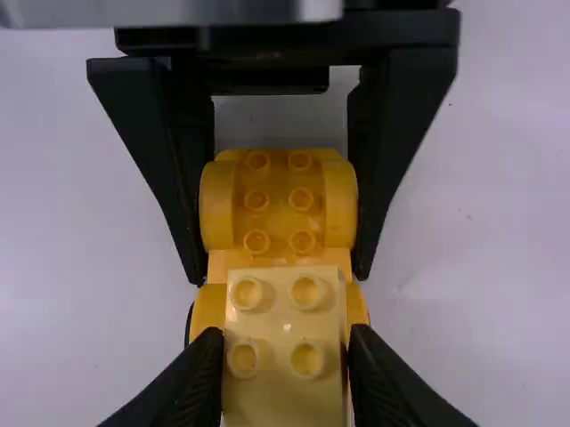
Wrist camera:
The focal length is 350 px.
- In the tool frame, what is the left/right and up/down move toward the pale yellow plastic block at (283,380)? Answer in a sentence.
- Move the gripper 0.1 cm left and 0.5 cm down.
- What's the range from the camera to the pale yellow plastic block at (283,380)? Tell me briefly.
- Depth: 9.1 cm.
